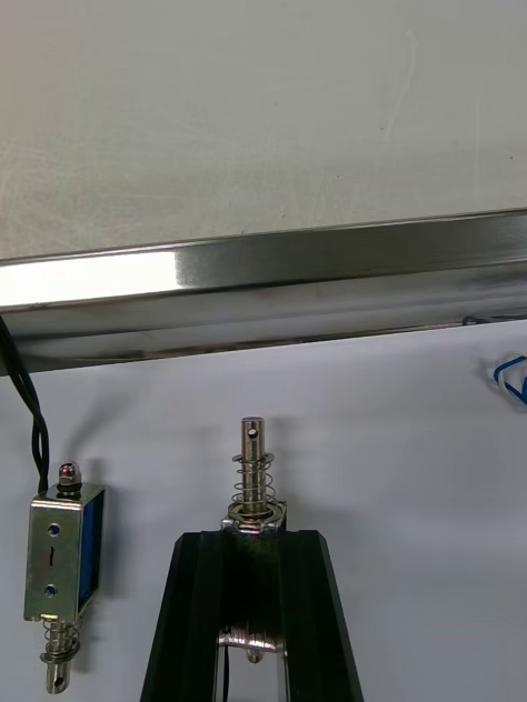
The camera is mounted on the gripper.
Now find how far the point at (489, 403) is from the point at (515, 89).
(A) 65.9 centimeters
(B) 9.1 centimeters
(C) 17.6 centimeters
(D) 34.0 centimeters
(B)
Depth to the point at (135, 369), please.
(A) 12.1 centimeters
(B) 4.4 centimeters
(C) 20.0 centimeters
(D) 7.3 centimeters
(A)
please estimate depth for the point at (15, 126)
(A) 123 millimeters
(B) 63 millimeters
(A)
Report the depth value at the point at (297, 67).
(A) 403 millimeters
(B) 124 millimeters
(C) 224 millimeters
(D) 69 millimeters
(B)
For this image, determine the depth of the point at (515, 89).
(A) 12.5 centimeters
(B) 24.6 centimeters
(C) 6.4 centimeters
(A)
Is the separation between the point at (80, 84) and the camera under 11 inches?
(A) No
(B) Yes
(B)
